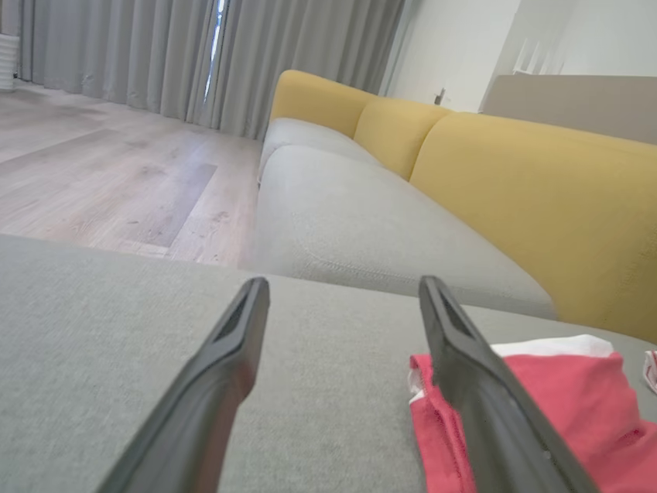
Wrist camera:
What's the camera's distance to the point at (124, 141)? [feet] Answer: 7.4 feet.
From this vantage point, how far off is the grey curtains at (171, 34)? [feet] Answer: 10.4 feet.
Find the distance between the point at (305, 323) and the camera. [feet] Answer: 1.1 feet.
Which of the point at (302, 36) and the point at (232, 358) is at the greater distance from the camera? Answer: The point at (302, 36).
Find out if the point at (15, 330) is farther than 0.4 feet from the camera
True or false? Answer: True.
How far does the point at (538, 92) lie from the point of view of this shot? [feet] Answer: 4.8 feet.
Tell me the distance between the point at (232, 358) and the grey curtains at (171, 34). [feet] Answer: 12.4 feet.
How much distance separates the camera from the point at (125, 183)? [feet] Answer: 5.3 feet.
